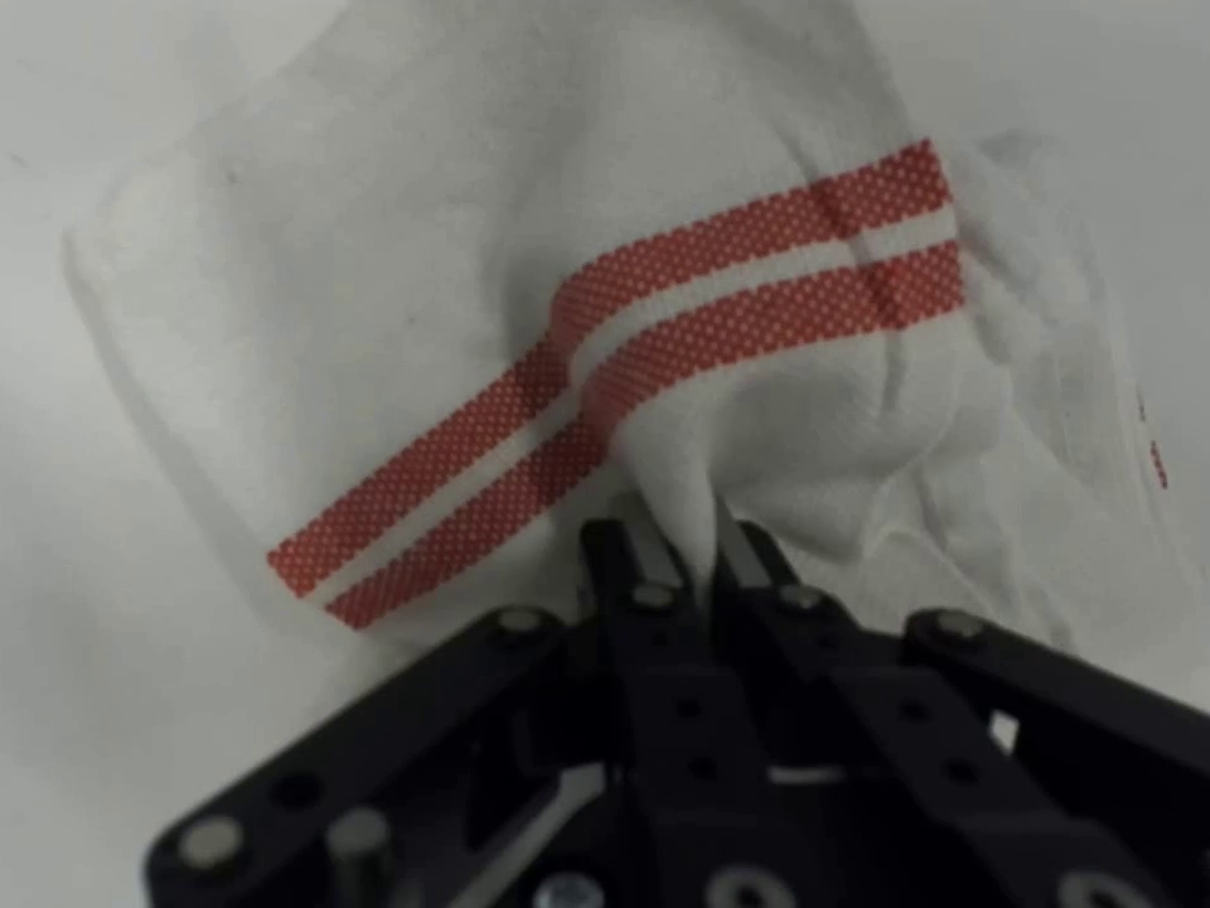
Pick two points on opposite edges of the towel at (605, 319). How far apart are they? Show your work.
Real size: about 20.3 cm
Edges: (68, 276), (1126, 361)
Size in pixels = sqrt((1126 - 68)^2 + (361 - 276)^2) = 1061 px
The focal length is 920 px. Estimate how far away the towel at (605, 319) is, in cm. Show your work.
Depth = focal length * real size / size in pixels = 920 * 20.3 / 1061 = 17.6 cm
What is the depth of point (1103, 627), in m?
0.18
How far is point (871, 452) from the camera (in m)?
0.16
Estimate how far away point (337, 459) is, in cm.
18.2
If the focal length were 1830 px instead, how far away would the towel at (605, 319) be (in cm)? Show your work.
Depth = focal length * real size / size in pixels = 1830 * 20.3 / 1061 = 35.0 cm
